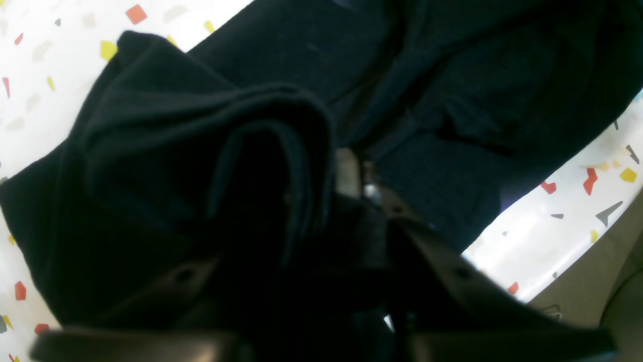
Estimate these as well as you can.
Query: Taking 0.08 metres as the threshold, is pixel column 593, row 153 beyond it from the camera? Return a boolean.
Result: true
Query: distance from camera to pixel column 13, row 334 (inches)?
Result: about 5.7 inches
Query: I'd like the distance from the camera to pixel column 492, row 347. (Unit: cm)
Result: about 3.8 centimetres
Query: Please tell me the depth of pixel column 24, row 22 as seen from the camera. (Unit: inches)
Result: about 5.5 inches
